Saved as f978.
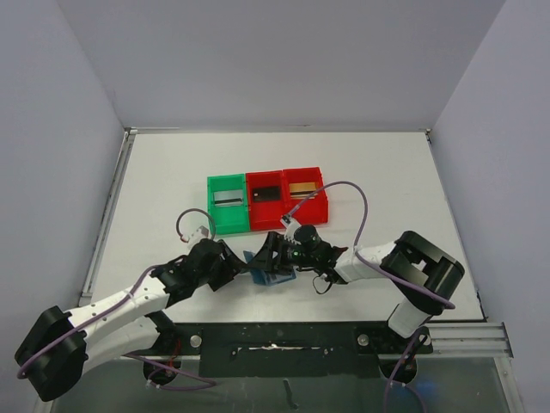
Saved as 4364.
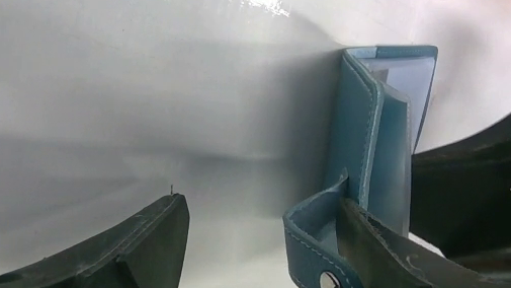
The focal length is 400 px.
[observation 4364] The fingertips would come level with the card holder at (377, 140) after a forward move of 1.6 cm.
